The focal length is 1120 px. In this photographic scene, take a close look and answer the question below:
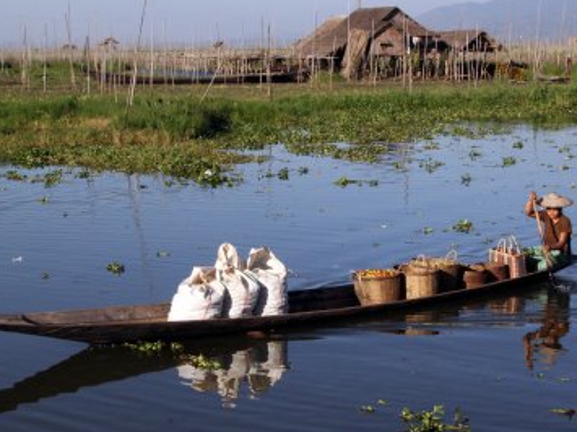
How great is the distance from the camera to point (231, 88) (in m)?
37.7

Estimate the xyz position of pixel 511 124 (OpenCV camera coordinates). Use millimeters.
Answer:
(5947, -2452, 30319)

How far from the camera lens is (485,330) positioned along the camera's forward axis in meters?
9.67

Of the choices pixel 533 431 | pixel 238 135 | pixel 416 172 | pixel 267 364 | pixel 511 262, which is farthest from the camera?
pixel 238 135

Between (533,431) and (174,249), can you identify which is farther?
(174,249)

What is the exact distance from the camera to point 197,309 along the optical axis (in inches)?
347

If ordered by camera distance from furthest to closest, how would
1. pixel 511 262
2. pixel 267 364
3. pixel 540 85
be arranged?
pixel 540 85
pixel 511 262
pixel 267 364

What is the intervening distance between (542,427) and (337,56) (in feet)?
128

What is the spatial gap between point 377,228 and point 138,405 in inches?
279

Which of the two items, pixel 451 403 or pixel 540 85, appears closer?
pixel 451 403

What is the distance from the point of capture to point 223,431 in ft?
23.3

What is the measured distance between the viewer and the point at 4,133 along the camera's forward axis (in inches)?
944

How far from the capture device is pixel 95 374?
8396mm

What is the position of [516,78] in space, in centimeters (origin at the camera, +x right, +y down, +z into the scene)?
(871, -525, 4348)

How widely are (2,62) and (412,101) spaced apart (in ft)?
64.7

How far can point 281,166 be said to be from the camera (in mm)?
20911

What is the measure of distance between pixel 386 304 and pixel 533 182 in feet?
31.3

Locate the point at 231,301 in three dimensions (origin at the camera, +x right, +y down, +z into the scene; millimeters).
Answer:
(-461, 691, 9070)

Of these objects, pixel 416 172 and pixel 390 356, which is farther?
pixel 416 172

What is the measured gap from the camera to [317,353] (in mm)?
8930

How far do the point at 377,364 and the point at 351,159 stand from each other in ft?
44.5

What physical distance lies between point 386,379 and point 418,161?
13.7 m

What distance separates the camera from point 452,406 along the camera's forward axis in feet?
24.7
